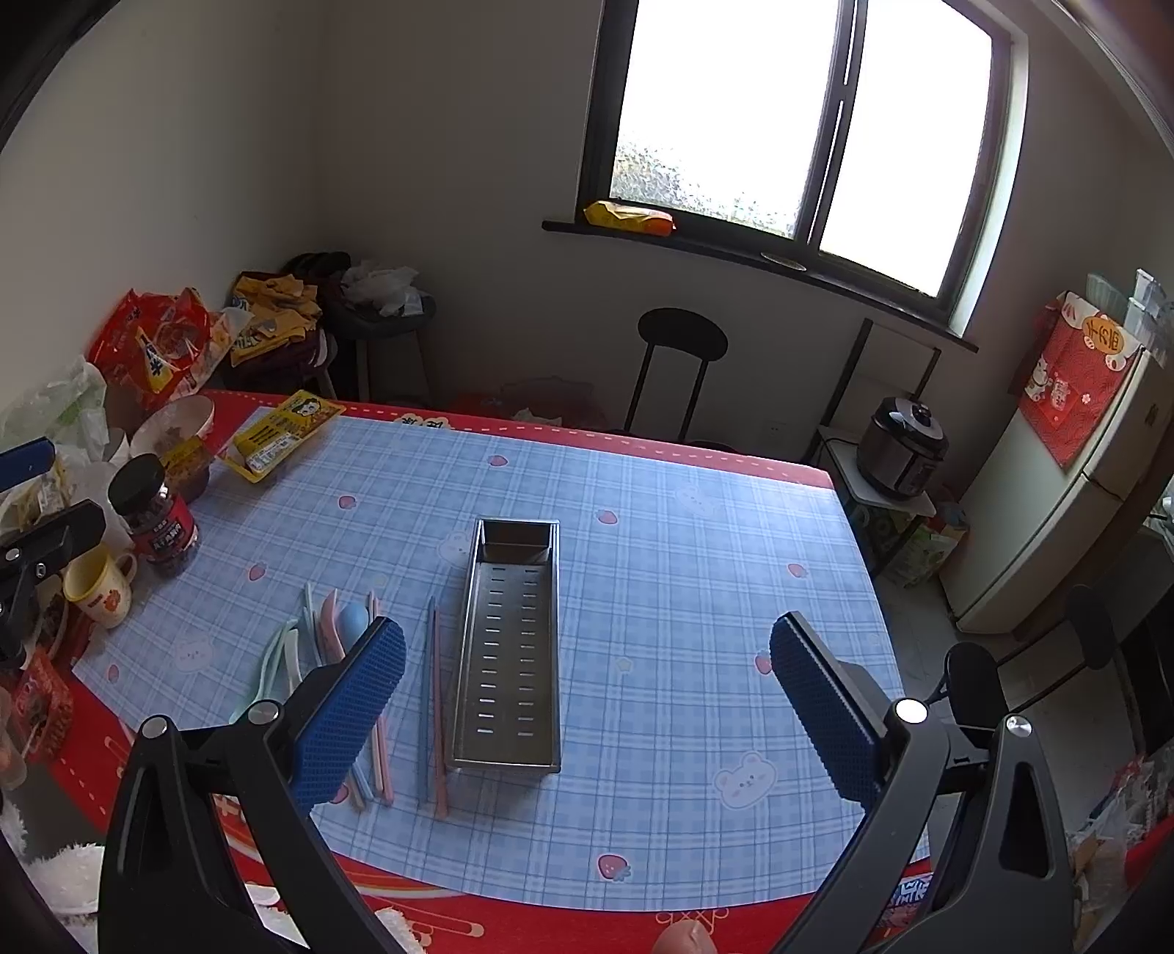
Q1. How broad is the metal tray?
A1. Approximately 3.8 in.

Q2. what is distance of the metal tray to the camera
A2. 17.2 in.

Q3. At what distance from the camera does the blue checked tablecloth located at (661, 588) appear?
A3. I'd estimate 20.2 in.

